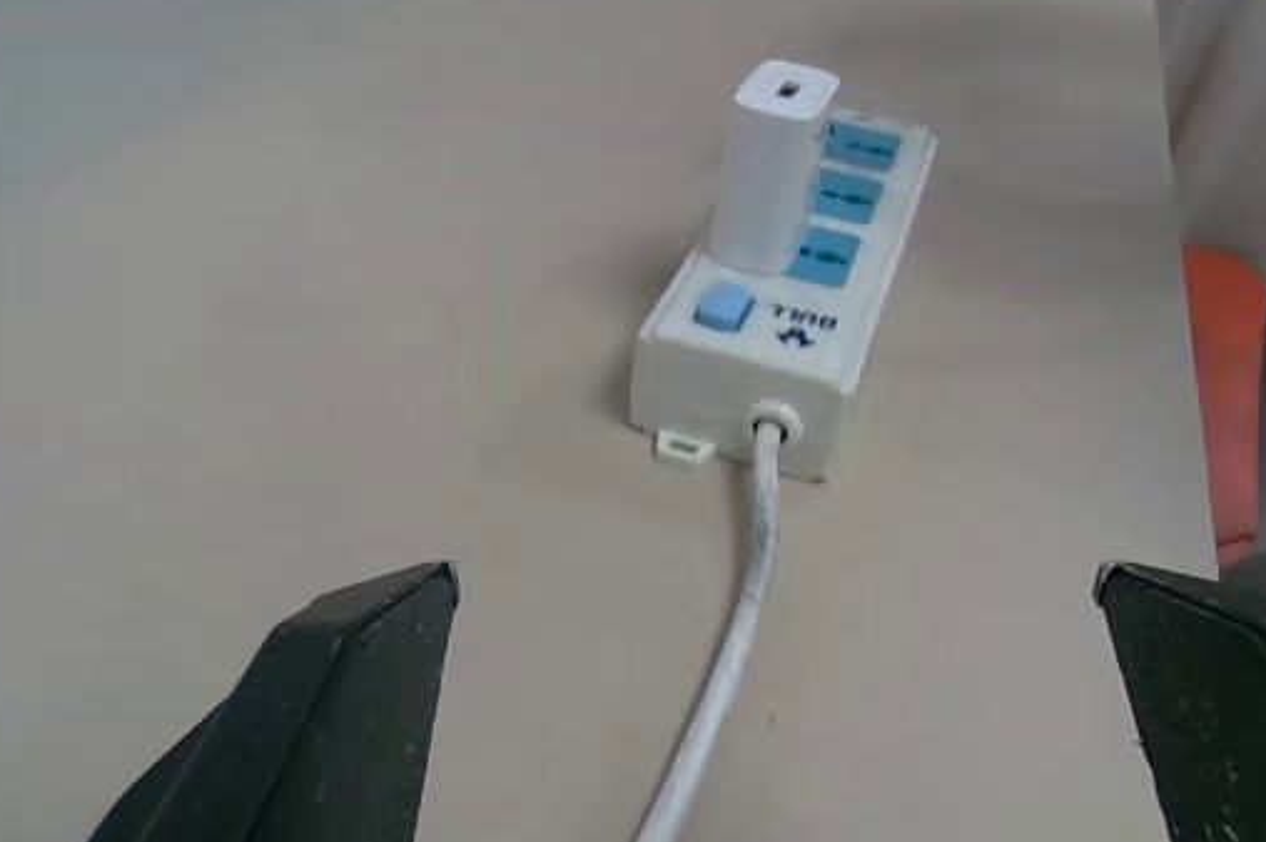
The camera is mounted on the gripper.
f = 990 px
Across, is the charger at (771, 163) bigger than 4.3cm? nope
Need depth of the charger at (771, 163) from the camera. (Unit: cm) 23.8
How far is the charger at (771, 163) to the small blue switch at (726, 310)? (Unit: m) 0.037
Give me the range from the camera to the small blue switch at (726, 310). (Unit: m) 0.241
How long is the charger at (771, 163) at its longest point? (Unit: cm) 5.3
